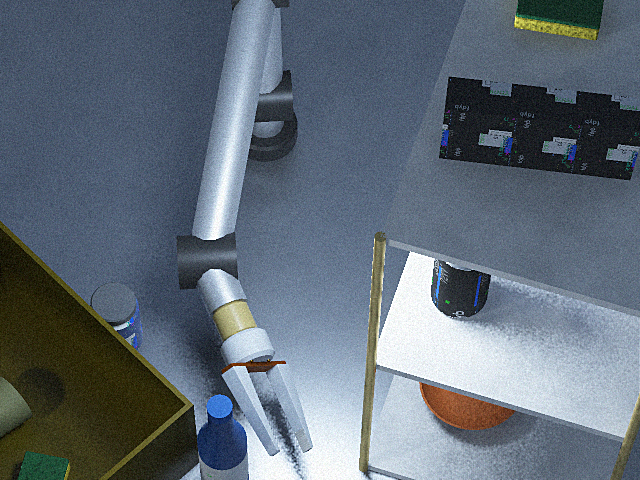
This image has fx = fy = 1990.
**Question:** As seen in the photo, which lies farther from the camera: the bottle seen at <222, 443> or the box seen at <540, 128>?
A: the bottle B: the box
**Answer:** A

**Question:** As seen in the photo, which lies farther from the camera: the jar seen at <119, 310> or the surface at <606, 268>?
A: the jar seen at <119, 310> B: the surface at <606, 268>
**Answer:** A

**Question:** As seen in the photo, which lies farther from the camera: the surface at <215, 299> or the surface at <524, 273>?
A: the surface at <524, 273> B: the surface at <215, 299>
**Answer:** B

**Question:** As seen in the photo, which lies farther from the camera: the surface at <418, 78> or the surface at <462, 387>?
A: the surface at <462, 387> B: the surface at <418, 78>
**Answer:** B

